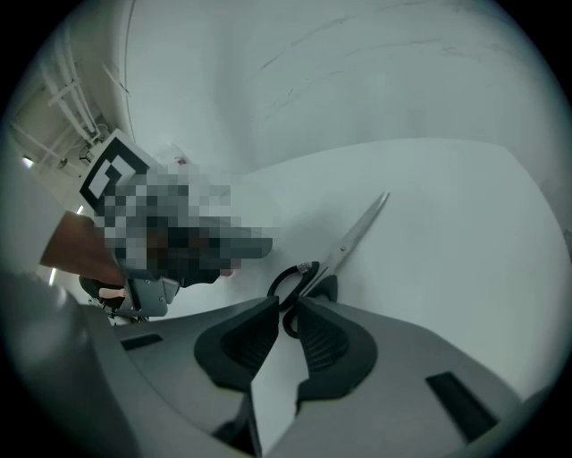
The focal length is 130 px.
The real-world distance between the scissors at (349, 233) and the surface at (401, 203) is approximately 0.07 meters.
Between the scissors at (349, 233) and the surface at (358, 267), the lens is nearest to the surface at (358, 267).
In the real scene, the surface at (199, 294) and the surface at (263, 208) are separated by 0.19 meters, point to point.
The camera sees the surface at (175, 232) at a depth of 0.08 meters.
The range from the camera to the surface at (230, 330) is 0.05 meters.
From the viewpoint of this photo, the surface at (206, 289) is 0.19 meters away.
